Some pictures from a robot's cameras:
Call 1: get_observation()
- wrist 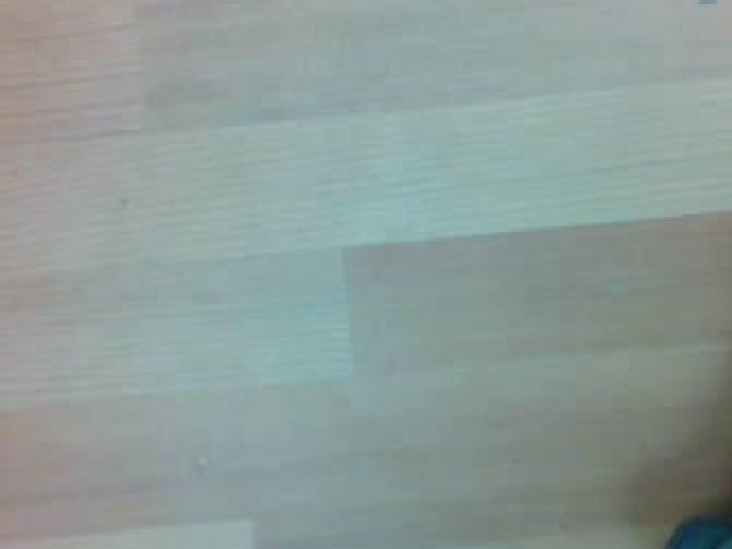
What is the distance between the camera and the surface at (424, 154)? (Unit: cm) About 43.1 cm
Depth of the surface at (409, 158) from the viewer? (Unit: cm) About 43.1 cm
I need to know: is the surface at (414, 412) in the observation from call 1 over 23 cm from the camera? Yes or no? Yes
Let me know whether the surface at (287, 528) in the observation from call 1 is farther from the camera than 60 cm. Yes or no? No
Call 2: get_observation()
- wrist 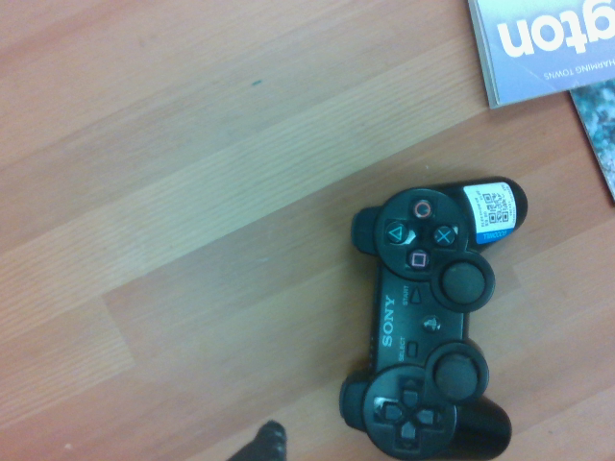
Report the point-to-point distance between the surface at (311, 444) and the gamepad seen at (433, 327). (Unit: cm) About 10.1 cm
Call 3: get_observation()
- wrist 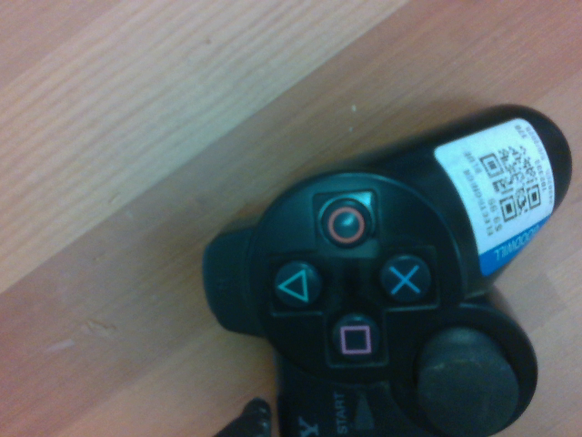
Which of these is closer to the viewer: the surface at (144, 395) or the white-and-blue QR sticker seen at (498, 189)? The white-and-blue QR sticker seen at (498, 189)
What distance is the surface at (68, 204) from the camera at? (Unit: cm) About 14.3 cm
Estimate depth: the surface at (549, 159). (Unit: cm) About 11.8 cm
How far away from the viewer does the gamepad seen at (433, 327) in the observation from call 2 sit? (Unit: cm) About 27.3 cm
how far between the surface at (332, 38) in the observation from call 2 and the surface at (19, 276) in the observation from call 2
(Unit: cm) About 21.0 cm
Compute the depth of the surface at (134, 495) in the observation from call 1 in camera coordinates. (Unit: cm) About 43.7 cm
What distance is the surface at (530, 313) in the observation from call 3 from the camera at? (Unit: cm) About 15.4 cm
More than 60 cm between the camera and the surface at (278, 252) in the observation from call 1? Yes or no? No
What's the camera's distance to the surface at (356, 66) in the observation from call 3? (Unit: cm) About 14.4 cm
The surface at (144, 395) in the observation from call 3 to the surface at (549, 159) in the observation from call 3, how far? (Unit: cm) About 11.8 cm
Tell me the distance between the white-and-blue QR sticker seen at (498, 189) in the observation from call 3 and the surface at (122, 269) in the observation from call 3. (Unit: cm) About 9.5 cm
